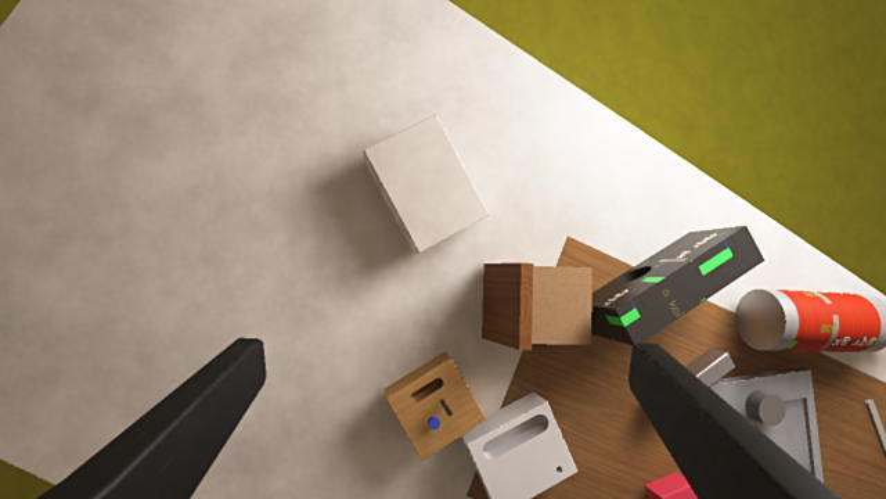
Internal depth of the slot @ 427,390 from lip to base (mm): 20 millimetres
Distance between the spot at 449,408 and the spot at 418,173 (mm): 215 millimetres
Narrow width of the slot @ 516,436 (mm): 18 millimetres
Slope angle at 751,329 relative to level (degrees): 90°
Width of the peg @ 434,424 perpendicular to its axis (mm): 11 millimetres
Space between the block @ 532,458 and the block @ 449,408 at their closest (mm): 9 millimetres
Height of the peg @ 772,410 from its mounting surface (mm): 19 millimetres
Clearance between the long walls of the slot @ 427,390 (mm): 10 millimetres
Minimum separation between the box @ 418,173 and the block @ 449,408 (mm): 104 millimetres
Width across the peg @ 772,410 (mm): 33 millimetres
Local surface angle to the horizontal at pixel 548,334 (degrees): 0°
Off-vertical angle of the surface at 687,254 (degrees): 1°
